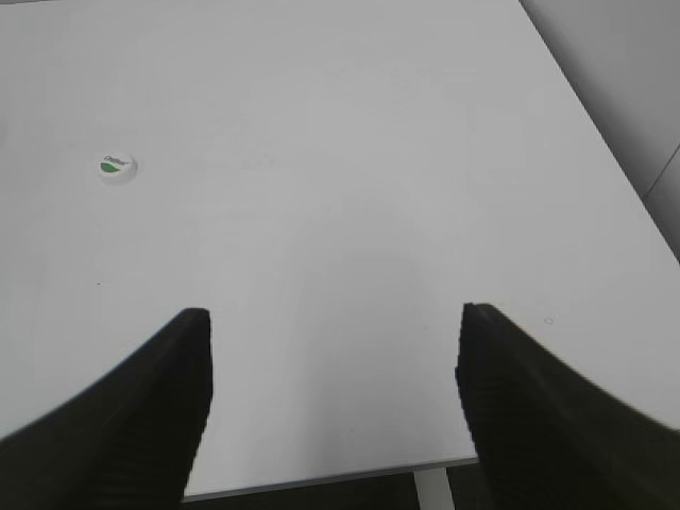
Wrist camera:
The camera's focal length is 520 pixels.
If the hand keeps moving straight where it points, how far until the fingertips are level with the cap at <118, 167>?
36.0 cm
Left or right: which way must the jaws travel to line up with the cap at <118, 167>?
Left
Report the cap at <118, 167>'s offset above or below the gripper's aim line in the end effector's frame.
Down: 6.6 cm
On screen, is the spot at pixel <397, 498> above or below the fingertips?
Below
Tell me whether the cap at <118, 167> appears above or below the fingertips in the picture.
Above
